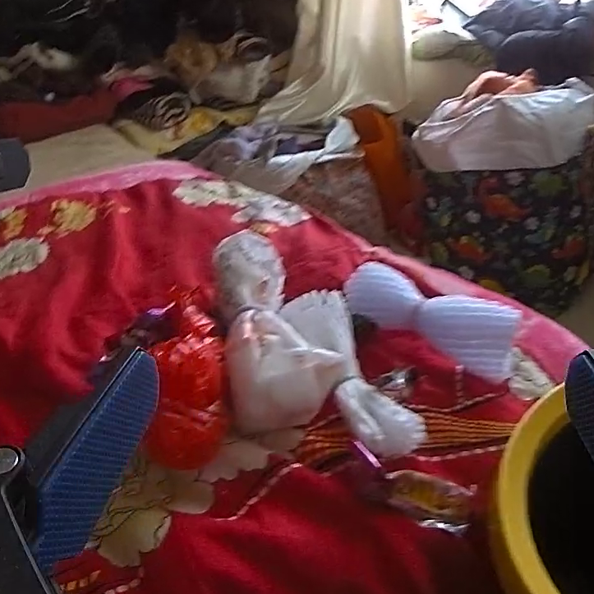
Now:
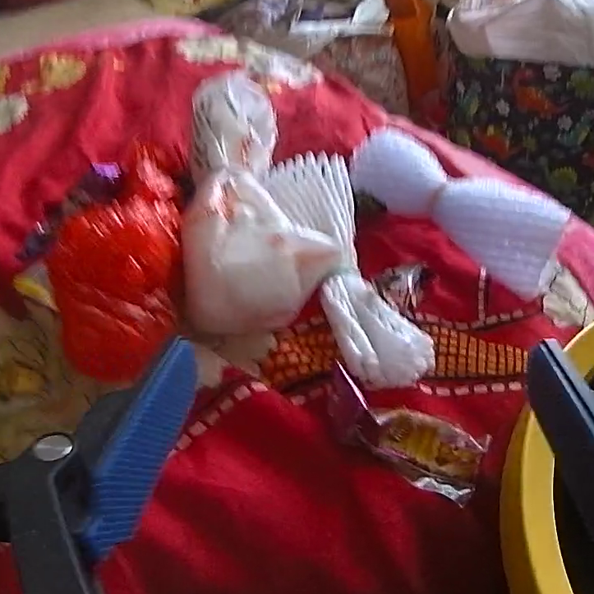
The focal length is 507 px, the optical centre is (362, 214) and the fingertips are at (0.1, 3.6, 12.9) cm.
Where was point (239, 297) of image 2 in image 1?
[277, 402]
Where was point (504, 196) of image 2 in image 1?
[469, 306]
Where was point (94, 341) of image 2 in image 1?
[178, 439]
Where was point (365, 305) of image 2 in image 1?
[369, 399]
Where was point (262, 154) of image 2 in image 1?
[275, 292]
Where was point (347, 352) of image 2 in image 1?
[359, 432]
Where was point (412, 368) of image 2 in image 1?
[409, 440]
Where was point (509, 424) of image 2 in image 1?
[490, 476]
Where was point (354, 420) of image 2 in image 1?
[371, 478]
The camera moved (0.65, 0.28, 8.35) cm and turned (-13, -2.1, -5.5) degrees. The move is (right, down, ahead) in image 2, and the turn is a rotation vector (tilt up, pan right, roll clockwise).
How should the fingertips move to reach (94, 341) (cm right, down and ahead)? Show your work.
Same point in image 1: (178, 439)
Lens distortion: significant, but it mostly cancels in the depth
With the camera's turn undone = (178, 439) rotated by (13, 2.1, 5.5) degrees = (196, 294)
Disparity in x = 196 - 94 = 102 px
Pixels from centre = 196 - 362 = -166 px
Depth = (focal length × move right - pixels from centre × move ahead) / disparity = (507 × 0.65 - (-166) × 8.35) / 102 = (329.55 - (-1386.1)) / 102 = 1715.65 / 102 = 16.8 cm
Right of the camera ≈ -10.1 cm
Down from the camera ≈ 4.8 cm
Offset = (right, down, depth) - fingertips = (-10.1, 4.8, 16.8) - (0.1, 3.6, 12.9) = (-10.2, 1.2, 3.9) cm
Would the fingertips close on that exact spot? no
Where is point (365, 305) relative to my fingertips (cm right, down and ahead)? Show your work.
Same point in image 1: (369, 399)
Lens distortion: too large to triangulate
Depth ≈ 23.2 cm
Right of the camera = (x - centre x) × depth / focal length = (365 - 362) × 23.2 / 507 = 0.1 cm
Down from the camera = (y - centre y) × depth / focal length = (305 - 214) × 23.2 / 507 = 4.2 cm
Offset = (right, down, depth) - fingertips = (0.1, 4.2, 23.2) - (0.1, 3.6, 12.9) = (0.0, 0.6, 10.3) cm
Would the fingertips close on that exact spot? no
